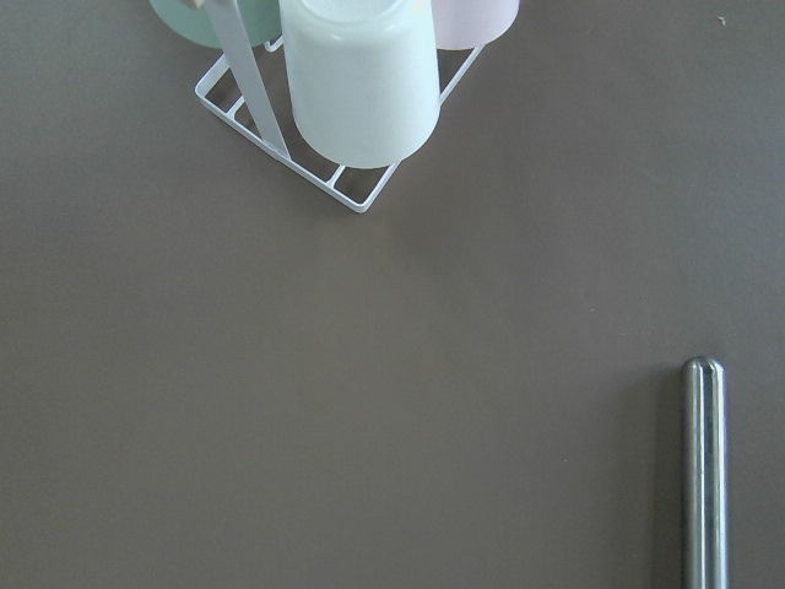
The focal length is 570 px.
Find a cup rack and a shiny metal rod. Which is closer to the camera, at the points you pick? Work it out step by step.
Cup rack: pixel (238, 60), depth: about 26.0 cm
Shiny metal rod: pixel (704, 374), depth: about 34.4 cm
Depths: 26.0 < 34.4
Closer: cup rack
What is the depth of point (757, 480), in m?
0.352
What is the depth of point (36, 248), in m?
0.357
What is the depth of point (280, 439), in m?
0.345
